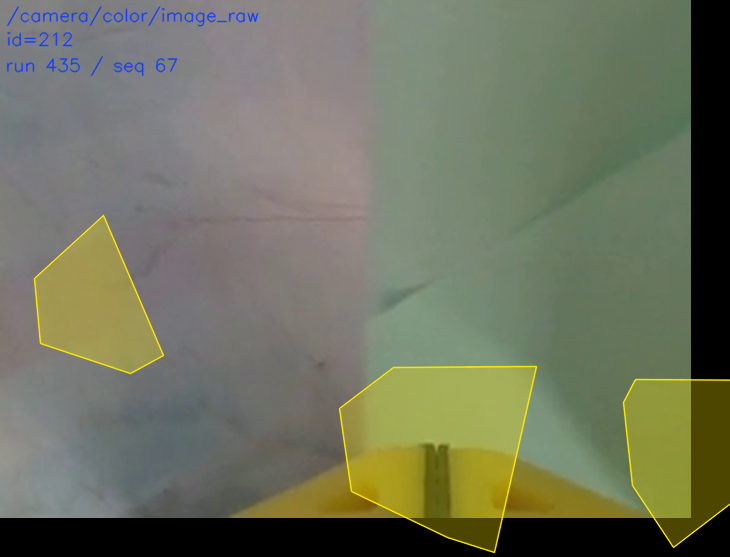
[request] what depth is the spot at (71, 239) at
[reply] 20.3 cm.
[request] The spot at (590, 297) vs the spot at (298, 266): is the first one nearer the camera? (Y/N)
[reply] Y.
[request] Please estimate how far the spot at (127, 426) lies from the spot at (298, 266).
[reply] 8.5 cm.
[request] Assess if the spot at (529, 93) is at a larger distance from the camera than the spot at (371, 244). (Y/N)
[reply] N.
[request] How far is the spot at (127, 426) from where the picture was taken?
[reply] 21.1 cm.
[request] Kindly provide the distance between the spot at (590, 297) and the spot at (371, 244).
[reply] 3.8 cm.
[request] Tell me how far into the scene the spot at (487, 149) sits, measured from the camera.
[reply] 10.7 cm.
